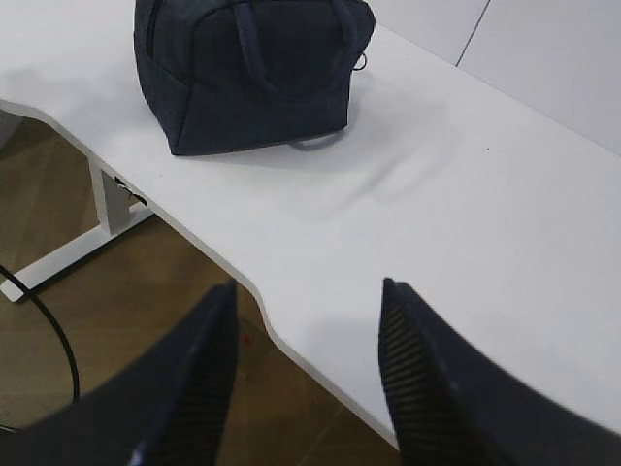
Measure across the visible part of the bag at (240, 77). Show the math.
Actual span ≈ 23.2 cm
Endpoints: (139, 77), (349, 77)
Span in the image = 349 - 139 = 210 px
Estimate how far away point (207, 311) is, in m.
0.100
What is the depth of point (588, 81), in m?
0.702
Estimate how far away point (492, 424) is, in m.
0.064
